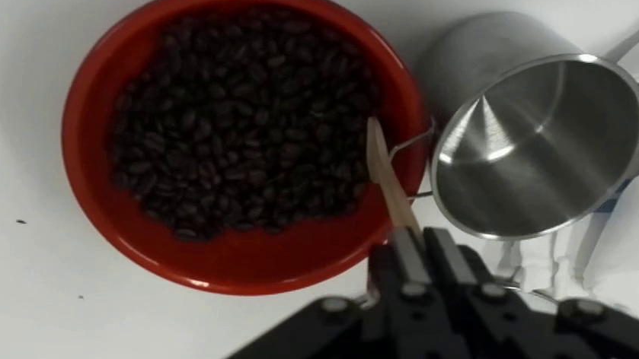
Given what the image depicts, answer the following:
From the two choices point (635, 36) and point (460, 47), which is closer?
point (460, 47)

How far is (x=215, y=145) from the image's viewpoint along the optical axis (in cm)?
27.7

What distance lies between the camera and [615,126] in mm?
249

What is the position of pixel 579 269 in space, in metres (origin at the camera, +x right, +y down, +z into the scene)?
(0.166, 0.058, 0.357)

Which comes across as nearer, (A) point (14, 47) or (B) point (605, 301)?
(A) point (14, 47)

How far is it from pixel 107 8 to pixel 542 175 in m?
0.224

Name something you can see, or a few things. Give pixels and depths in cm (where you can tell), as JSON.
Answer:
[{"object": "red-orange bowl", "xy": [238, 268], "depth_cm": 28.7}, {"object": "silver pot", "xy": [474, 42], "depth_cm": 25.4}, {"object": "pale wooden spoon", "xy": [394, 194]}]

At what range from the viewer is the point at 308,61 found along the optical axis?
26.6 centimetres

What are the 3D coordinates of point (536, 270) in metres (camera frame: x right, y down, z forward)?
(0.137, 0.058, 0.353)

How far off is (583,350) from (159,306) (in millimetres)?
321

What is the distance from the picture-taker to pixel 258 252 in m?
0.293

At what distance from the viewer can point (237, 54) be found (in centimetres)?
26.3

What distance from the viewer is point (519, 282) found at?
37.0 cm

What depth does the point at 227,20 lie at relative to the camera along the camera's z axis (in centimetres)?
25.6

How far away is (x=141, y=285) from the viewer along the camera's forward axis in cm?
36.4

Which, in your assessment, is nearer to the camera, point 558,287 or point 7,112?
point 7,112

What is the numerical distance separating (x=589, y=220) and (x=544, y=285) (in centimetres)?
5.0

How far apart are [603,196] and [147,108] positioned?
0.215 meters
